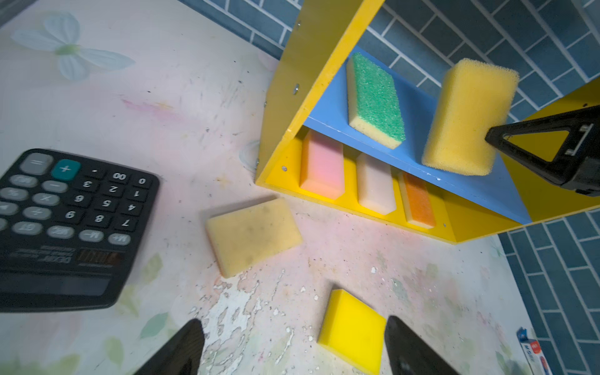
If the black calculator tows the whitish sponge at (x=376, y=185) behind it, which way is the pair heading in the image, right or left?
left
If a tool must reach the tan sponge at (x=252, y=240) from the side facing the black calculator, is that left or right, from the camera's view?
left
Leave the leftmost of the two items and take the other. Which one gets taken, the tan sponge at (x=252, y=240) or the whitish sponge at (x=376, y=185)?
the whitish sponge
